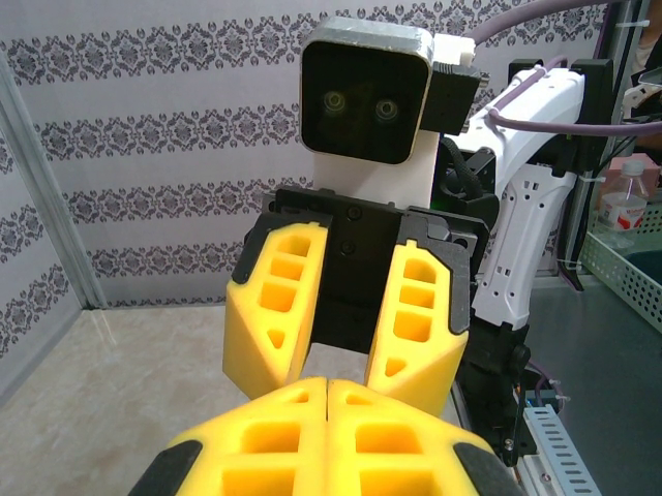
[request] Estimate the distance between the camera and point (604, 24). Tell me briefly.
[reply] About 619 millimeters.
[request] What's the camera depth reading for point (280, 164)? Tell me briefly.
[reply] 759 millimeters.
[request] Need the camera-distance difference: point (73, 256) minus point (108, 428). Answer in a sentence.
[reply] Point (73, 256) is farther by 263 millimeters.
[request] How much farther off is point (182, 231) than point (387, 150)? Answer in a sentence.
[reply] It's 688 millimeters deeper.
